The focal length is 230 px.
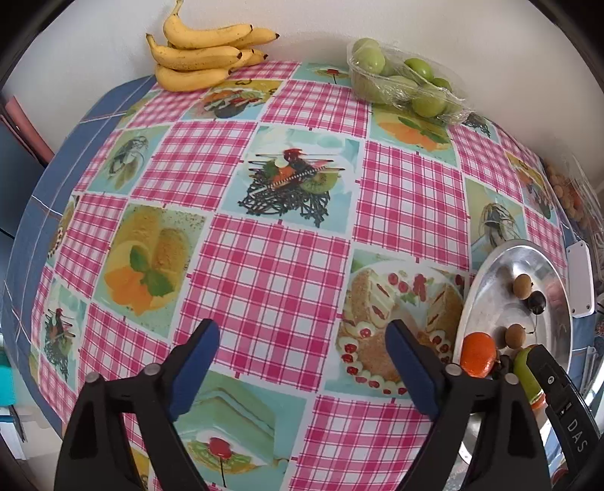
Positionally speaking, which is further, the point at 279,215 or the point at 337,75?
the point at 337,75

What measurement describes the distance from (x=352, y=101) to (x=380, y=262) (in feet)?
0.744

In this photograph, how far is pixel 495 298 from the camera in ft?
0.558

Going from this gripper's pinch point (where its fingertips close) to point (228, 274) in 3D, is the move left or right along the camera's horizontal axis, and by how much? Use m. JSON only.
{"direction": "left", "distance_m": 0.059}

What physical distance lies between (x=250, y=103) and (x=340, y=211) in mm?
198

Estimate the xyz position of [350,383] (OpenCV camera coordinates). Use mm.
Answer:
(37, 93, 154)

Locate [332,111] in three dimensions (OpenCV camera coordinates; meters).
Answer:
(0.039, -0.182, 0.241)

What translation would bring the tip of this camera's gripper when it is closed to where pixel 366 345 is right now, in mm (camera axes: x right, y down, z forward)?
(51, 31, 33)

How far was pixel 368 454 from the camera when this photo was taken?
132 millimetres

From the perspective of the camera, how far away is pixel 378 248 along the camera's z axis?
18.7 cm

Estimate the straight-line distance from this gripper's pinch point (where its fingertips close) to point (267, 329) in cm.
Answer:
4.9

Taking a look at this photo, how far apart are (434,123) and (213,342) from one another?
35.4cm

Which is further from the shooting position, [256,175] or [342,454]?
[256,175]

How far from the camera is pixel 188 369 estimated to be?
7.1cm

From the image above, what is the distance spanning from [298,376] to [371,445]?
0.088 m

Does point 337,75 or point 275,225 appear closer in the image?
point 275,225

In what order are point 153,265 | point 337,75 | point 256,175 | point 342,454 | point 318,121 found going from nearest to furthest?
point 342,454, point 153,265, point 256,175, point 318,121, point 337,75

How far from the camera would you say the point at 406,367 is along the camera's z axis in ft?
0.255

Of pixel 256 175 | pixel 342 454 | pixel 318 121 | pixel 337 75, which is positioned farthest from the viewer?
pixel 337 75

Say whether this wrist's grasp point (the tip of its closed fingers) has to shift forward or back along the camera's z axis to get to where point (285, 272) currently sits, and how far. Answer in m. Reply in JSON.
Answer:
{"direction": "forward", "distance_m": 0.052}

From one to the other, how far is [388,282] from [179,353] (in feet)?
0.518

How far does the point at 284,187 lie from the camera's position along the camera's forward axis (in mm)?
208

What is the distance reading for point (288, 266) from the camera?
0.604 ft

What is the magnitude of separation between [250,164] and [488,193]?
0.283 metres

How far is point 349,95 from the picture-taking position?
26.1 centimetres

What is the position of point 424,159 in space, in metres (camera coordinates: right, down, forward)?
(0.141, -0.113, 0.218)

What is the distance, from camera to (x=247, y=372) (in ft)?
0.517
